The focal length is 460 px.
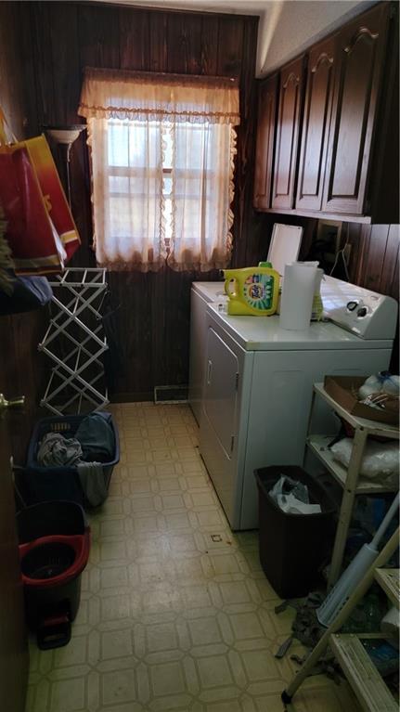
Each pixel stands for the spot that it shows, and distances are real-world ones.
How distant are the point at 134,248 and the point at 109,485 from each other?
4.94 ft

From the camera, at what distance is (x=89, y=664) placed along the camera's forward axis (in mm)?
1487

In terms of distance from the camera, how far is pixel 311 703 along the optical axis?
4.57 feet

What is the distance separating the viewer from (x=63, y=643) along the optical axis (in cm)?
155

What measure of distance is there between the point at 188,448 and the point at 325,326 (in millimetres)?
1194

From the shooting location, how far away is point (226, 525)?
7.06 ft

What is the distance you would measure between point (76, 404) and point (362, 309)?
2.13 m

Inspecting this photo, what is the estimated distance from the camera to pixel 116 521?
7.11 ft

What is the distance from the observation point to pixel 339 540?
158cm

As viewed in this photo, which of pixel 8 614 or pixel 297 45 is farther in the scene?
pixel 297 45

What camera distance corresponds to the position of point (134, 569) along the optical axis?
6.19 feet

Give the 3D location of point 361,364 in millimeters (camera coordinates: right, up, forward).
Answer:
(677, -35, 1912)

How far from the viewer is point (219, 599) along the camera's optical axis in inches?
69.1

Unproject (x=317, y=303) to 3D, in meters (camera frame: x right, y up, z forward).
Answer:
(0.55, 0.24, 2.11)

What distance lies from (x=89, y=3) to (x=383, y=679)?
339 cm

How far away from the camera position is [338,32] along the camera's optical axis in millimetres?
1819

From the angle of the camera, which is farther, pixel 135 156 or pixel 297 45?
pixel 135 156

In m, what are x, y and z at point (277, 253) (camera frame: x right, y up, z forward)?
(0.49, 0.65, 2.90)

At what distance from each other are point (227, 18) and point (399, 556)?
3045 millimetres

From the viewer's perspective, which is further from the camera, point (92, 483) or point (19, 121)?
point (19, 121)

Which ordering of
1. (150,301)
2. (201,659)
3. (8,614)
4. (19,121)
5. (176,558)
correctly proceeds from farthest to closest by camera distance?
1. (150,301)
2. (19,121)
3. (176,558)
4. (201,659)
5. (8,614)

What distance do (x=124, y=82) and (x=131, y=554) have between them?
8.47 feet

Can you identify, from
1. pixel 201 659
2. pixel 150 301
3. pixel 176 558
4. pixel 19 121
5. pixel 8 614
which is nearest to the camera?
pixel 8 614
